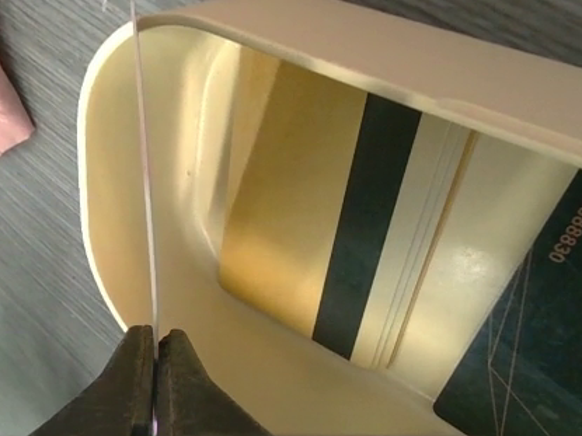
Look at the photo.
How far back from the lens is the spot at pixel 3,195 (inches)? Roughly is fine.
About 11 in

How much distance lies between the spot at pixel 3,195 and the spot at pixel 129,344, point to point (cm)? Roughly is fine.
About 19 cm

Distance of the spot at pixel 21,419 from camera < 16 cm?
No

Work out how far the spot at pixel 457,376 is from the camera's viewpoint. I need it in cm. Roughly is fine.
About 16 cm

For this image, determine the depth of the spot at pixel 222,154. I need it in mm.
About 175 mm

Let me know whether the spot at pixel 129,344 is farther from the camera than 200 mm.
No

